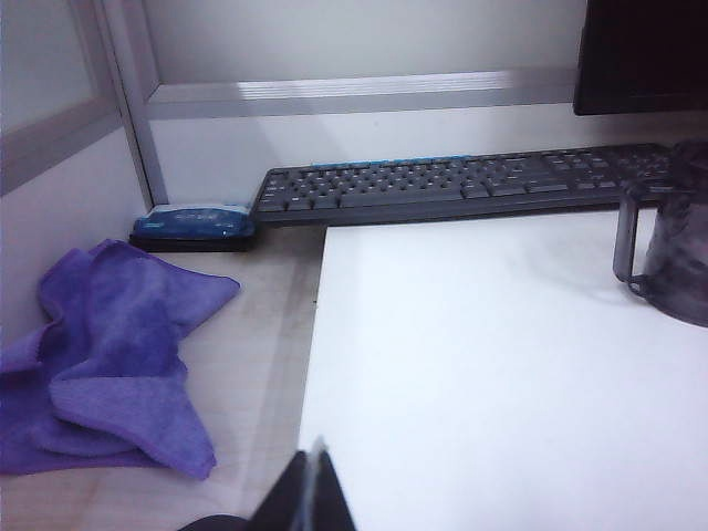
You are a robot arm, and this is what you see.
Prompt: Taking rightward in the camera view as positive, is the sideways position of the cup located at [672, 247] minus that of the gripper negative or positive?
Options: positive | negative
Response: positive

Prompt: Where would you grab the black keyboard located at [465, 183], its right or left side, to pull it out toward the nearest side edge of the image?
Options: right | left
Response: right

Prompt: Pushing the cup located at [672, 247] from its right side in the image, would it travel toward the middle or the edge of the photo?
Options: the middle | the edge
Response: the middle

